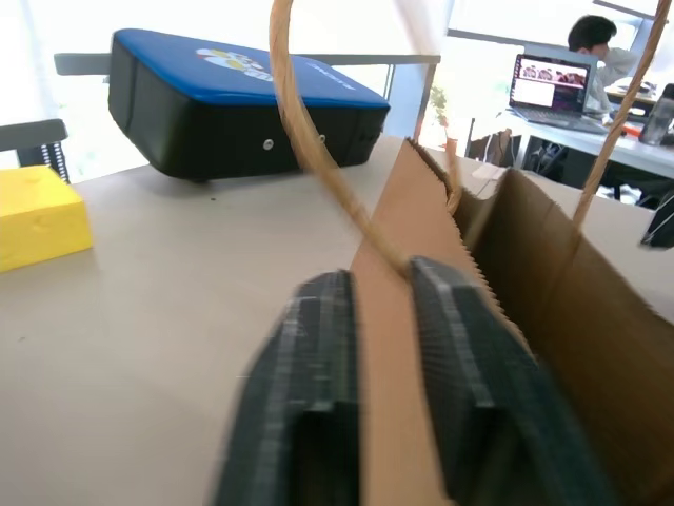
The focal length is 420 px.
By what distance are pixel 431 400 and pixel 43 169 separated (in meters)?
0.453

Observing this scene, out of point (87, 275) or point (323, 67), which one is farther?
point (323, 67)

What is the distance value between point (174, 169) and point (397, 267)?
1.297 feet

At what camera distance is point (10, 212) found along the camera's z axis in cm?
31.9

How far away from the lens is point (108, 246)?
37.7cm

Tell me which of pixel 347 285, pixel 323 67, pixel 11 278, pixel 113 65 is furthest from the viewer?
pixel 323 67

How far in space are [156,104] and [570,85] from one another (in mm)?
1524

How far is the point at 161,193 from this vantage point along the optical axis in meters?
0.482

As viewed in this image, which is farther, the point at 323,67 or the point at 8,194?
the point at 323,67

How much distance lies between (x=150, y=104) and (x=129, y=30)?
11.7 cm

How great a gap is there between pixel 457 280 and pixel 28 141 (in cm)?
63.1

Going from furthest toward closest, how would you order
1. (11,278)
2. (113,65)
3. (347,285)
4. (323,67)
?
(323,67), (113,65), (11,278), (347,285)

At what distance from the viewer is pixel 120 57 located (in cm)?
44.3

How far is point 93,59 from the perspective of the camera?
1.970ft

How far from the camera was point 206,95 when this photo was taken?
1.314 ft

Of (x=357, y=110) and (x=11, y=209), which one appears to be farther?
(x=357, y=110)

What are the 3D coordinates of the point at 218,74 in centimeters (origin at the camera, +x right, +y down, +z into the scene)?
(-12.9, -19.3, 44.5)

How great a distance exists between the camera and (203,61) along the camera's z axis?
458mm

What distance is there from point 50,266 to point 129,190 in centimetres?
15.9

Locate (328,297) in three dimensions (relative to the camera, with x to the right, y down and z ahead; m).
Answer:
(-0.002, 0.008, 0.074)

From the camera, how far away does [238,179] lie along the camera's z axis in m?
0.535

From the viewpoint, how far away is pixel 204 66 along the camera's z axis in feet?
1.469

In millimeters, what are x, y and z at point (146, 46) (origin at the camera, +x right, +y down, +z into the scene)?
(-203, -219, 436)
